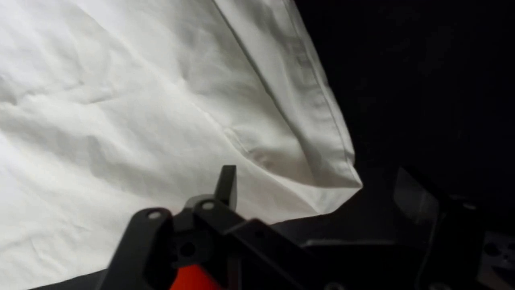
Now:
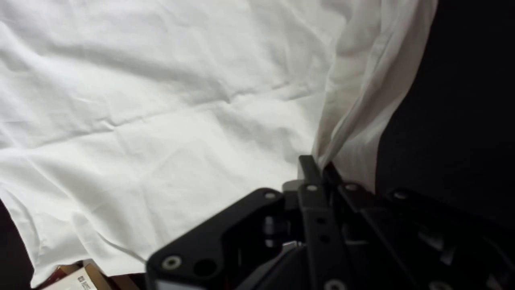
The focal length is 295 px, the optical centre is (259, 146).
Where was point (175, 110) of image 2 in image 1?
out of view
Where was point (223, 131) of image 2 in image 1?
[17, 139]
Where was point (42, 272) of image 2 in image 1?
out of view
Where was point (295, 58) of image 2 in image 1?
[88, 51]
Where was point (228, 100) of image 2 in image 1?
[15, 102]
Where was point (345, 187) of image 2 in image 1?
on the gripper
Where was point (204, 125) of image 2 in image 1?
out of view
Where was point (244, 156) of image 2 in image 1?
[49, 169]
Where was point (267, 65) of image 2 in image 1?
[56, 59]
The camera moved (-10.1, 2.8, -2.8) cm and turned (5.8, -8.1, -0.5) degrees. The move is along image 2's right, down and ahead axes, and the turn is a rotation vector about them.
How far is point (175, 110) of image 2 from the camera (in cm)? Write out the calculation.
Match in image 1: out of view, so can't triangulate
Depth ≈ 25.0 cm
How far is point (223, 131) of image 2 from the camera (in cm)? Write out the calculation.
Match in image 1: (17, 139)
Lens distortion: small
Corrected for the turn = (17, 139) rotated by (-5.8, 8.1, 0.5) degrees = (79, 166)
Shift in x = 79 - 223 = -144 px
Pixels from centre = 79 - 259 = -180 px
Depth = (focal length * move right - pixels from centre * move ahead) / shift = (295 * (-10.1) - (-180) * (-2.8)) / (-144) = (-2979.5 - 504) / (-144) = -3483.5 / (-144) = 24.2 cm
